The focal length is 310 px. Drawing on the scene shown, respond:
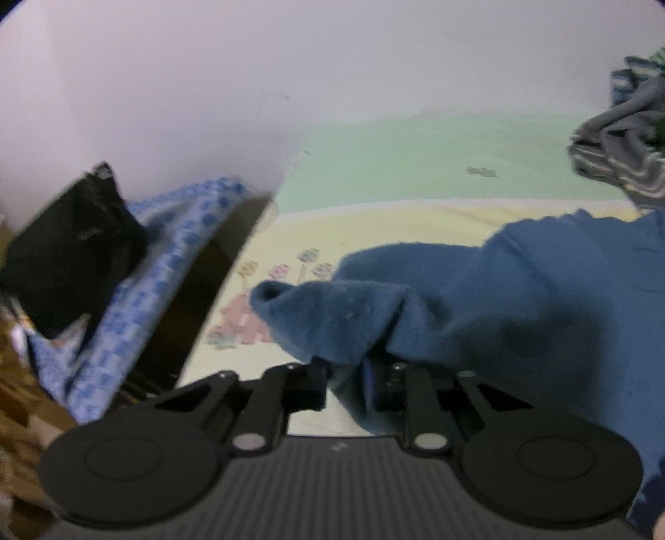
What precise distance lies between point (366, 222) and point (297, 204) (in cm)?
9.4

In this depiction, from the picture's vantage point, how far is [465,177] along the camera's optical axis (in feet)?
0.98

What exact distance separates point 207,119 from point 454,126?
425mm

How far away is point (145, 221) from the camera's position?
0.46 meters

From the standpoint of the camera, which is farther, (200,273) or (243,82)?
(200,273)

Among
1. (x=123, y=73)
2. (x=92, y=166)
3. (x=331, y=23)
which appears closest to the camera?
(x=331, y=23)

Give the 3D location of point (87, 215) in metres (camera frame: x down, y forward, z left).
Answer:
(-0.078, 0.293, 0.327)

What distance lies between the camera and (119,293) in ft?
1.12

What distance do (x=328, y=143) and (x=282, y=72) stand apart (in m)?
0.14

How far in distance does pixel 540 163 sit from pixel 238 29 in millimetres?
470

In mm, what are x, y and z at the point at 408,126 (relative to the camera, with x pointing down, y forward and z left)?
(-220, 410, -97)

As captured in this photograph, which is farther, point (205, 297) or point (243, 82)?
point (205, 297)

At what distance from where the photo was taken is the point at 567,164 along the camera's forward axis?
279 millimetres

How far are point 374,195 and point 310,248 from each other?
0.296 ft

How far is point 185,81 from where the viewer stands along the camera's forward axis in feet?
1.38

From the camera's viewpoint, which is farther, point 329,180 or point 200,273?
point 200,273

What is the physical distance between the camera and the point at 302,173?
1.266ft

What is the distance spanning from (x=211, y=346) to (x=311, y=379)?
6.52 inches

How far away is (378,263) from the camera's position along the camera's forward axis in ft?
0.69

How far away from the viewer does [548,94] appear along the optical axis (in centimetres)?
33.9

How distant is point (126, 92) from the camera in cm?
42.8

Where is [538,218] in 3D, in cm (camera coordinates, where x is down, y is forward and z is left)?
(-5.3, 23.8, -17.8)

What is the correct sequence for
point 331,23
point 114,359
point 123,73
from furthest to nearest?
point 123,73 → point 331,23 → point 114,359
